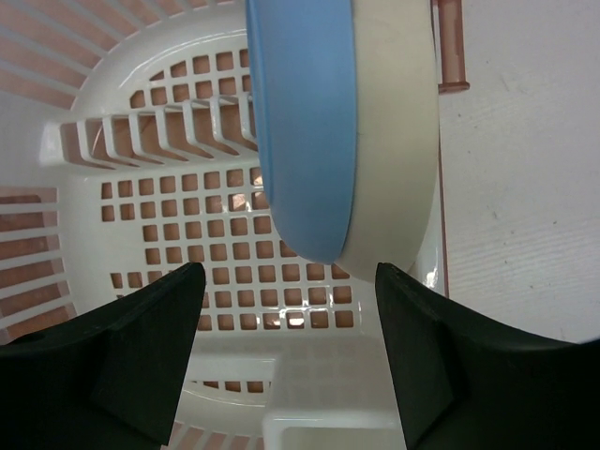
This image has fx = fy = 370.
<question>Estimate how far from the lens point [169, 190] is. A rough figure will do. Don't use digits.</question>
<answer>thirty-four centimetres</answer>
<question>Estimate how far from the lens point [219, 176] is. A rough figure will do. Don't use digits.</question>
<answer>thirty-two centimetres</answer>
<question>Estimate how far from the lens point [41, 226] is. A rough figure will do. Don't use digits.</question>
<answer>thirty-two centimetres</answer>
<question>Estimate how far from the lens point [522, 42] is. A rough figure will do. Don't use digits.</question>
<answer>twenty-eight centimetres</answer>
